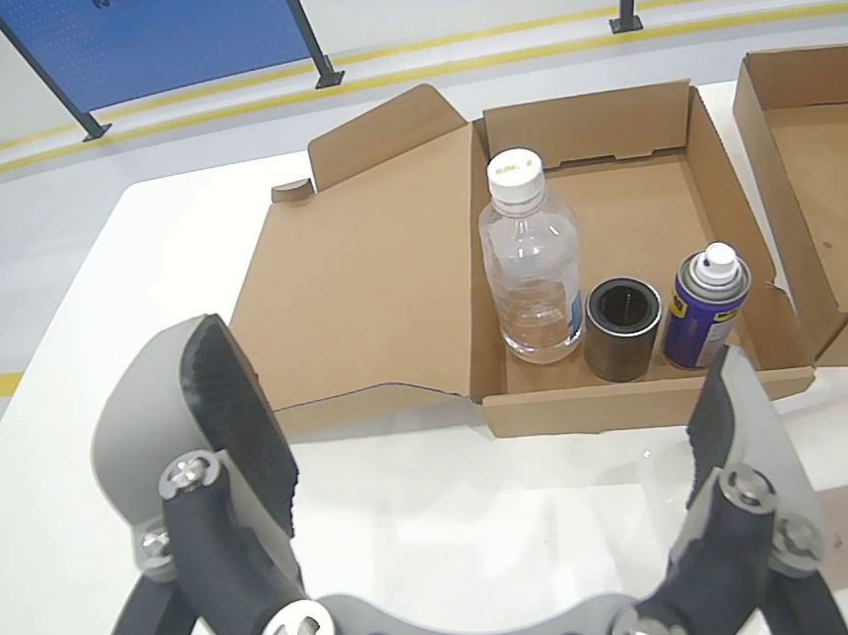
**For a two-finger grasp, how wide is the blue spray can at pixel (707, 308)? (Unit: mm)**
About 43 mm.

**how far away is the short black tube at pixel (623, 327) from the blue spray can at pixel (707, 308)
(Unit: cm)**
It comes to 5.3 cm.

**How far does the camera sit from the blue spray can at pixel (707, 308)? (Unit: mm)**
Roughly 295 mm.

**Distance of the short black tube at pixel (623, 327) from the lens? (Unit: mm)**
316 mm, roughly.

